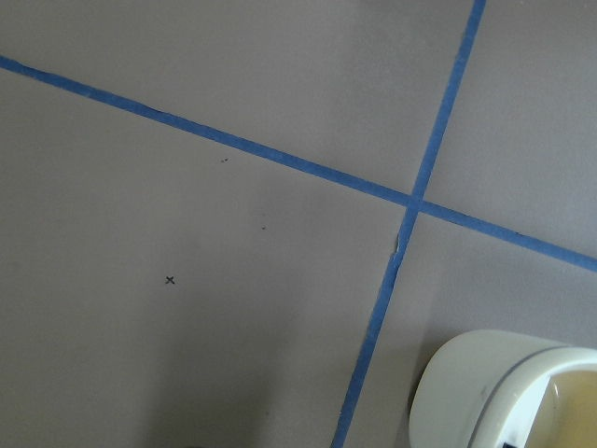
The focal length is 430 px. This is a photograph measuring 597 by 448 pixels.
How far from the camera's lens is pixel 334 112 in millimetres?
363

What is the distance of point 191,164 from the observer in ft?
1.167

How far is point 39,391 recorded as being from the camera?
336mm

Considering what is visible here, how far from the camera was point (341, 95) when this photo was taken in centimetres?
36.5

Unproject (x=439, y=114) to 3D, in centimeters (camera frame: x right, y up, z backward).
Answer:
(11.7, 9.1, -36.1)

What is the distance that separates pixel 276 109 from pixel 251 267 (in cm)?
13.3

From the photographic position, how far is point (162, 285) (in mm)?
345

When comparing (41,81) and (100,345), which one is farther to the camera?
(41,81)

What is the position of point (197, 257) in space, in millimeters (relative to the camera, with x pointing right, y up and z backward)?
(-83, -28, -348)

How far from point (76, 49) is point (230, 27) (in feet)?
0.439

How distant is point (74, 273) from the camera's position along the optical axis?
0.346 m

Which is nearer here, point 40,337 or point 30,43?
point 40,337

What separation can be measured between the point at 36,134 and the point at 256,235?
20.3 centimetres

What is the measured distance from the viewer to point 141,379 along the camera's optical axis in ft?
1.105

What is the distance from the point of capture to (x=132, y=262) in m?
0.347

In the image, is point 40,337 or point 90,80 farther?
point 90,80

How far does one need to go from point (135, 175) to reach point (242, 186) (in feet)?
0.290

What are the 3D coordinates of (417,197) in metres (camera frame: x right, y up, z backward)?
(0.097, 0.021, -0.354)

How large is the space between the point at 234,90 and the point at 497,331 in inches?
11.34

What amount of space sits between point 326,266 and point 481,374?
14.2 cm

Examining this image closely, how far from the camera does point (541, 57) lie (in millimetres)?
368
